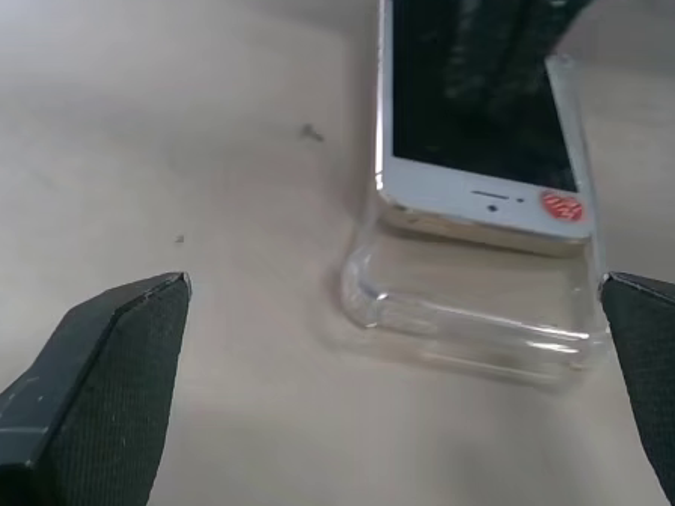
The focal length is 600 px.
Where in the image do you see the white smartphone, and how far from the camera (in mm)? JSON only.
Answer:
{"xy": [476, 131], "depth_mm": 159}

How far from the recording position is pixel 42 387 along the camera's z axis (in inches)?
2.46

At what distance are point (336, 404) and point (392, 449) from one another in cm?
1.4

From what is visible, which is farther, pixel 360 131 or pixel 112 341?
pixel 360 131

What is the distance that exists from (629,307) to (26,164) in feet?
0.440

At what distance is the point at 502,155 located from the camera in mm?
155

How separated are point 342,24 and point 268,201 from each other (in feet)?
0.260

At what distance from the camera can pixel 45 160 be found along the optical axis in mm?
144

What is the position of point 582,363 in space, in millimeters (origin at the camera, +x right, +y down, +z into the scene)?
(55, 25, 132)

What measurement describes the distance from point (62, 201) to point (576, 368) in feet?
0.406

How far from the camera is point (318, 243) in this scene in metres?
0.141

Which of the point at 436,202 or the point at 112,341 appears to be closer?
the point at 112,341

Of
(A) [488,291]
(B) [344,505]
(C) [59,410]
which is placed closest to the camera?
(C) [59,410]

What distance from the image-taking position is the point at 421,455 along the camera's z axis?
0.113 m

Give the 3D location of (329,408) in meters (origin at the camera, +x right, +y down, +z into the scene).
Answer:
(-0.002, 0.031, 0.116)

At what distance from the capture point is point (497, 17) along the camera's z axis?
0.484 ft

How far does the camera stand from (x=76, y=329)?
7.2 cm

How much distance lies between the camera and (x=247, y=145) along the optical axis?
0.156m

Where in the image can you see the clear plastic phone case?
(485, 320)
